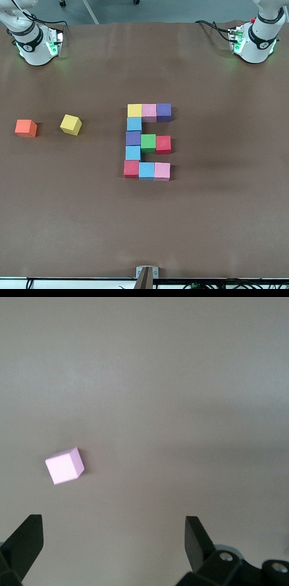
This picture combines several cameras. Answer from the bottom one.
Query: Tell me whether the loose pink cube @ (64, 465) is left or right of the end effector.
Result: Left.
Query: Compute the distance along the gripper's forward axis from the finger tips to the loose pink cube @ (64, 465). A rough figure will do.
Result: 383 mm.
